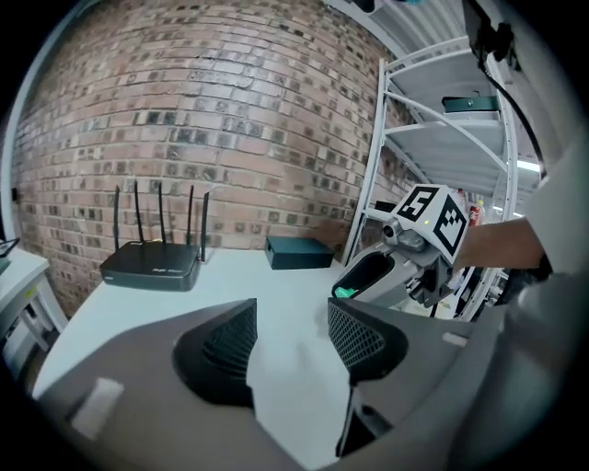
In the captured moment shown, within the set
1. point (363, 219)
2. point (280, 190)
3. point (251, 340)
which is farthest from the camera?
point (363, 219)

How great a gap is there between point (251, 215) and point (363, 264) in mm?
434

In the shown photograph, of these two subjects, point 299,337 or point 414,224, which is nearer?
point 414,224

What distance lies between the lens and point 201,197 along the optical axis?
0.426 m

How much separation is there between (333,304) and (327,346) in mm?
209

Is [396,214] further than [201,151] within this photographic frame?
No

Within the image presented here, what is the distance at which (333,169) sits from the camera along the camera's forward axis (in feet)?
1.928

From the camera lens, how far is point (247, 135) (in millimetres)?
417

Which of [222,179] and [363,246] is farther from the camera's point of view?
[363,246]

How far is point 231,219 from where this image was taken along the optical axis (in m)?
0.492

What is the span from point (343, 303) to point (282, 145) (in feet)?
1.803

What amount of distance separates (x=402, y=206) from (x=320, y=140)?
0.509 m

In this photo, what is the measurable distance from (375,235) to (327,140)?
67.2 cm

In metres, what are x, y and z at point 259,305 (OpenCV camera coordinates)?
(-0.078, 0.164, 0.290)

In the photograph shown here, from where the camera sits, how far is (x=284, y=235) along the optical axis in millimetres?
599

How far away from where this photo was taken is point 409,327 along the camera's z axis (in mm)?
40

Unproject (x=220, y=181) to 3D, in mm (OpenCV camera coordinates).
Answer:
(-258, -182, 436)

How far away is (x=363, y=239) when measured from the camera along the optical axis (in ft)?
2.694

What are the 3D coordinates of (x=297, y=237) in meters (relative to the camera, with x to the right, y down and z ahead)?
(0.015, 0.018, 0.621)

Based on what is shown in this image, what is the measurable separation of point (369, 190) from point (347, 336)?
709 millimetres

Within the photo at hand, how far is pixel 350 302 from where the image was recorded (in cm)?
8.3

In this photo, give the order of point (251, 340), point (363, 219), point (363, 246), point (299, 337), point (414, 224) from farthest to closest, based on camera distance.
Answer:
point (363, 246) > point (363, 219) > point (299, 337) > point (414, 224) > point (251, 340)

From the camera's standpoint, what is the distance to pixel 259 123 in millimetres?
417
